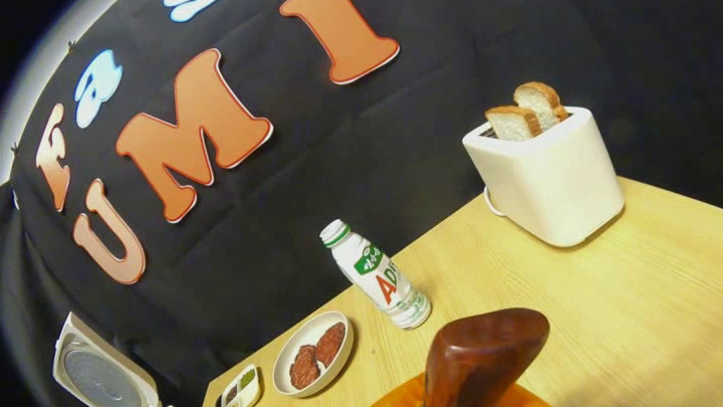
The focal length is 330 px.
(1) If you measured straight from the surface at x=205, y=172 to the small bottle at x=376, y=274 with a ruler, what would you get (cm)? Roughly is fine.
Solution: 51 centimeters
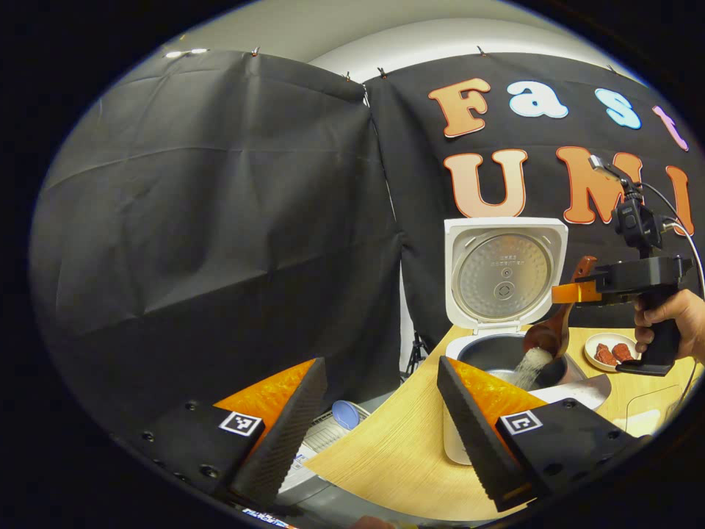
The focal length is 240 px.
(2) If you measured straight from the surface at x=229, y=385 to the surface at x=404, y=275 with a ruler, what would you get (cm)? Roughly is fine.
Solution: 92 centimeters
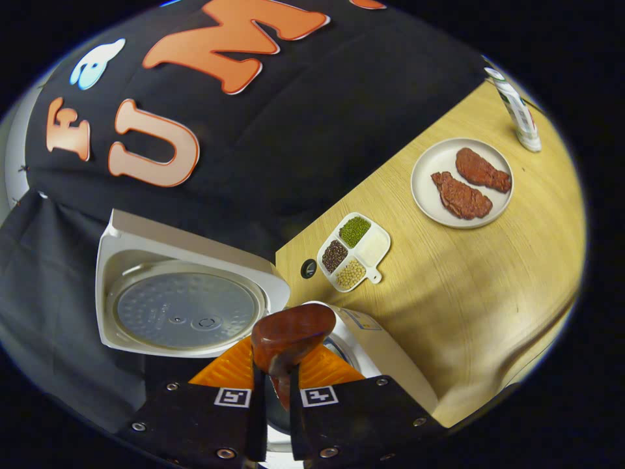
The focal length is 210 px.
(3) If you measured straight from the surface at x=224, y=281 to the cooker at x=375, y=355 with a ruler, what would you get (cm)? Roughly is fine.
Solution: 17 centimeters
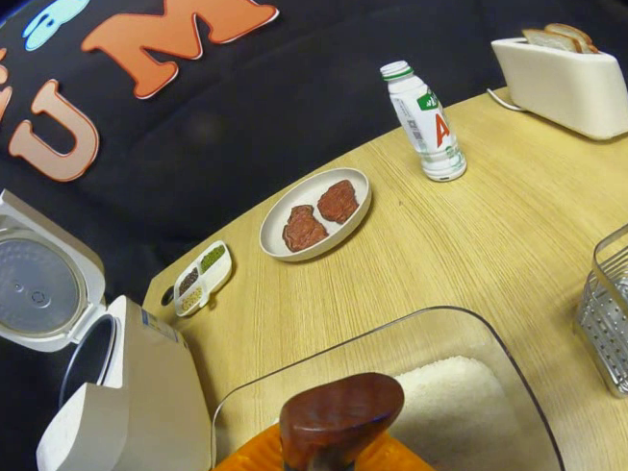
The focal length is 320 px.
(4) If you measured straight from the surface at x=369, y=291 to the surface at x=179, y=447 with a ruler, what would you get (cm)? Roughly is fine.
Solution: 28 centimeters
